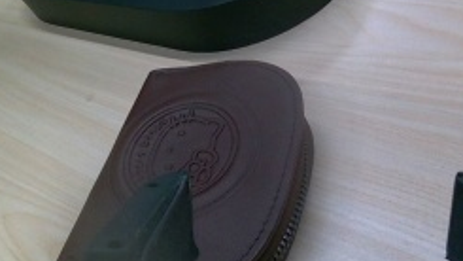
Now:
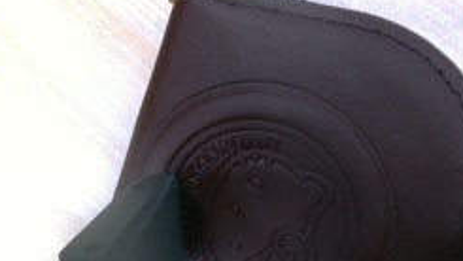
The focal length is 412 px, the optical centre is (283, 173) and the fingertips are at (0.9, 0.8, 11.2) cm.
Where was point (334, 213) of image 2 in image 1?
[225, 132]
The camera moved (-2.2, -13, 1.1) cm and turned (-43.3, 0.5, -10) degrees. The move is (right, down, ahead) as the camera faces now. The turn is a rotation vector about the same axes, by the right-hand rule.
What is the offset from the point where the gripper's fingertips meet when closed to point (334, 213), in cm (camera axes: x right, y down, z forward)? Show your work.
Same point in image 1: (225, 132)
Lens distortion: small
Corrected for the turn = (225, 132) rotated by (43.3, -0.5, 10) degrees = (240, -318)
Shift in y = -318 - 213 = -531 px
Pixels from centre = -318 - 173 = -491 px
Depth = (focal length · move down - pixels from centre · move ahead) / shift = (412 · (-13) - (-491) · 1.1) / (-531) = (-5356 - (-540.1)) / (-531) = -4815.9 / (-531) = 9.1 cm
Right of the camera = (x - centre x) · depth / focal length = (334 - 283) · 9.1 / 412 = 1.1 cm
Down from the camera = (y - centre y) · depth / focal length = (213 - 173) · 9.1 / 412 = 0.9 cm
Offset = (right, down, depth) - fingertips = (1.1, 0.9, 9.1) - (0.9, 0.8, 11.2) = (0.2, 0.1, -2.1) cm
If I closed now, would that point be between the fingertips? yes
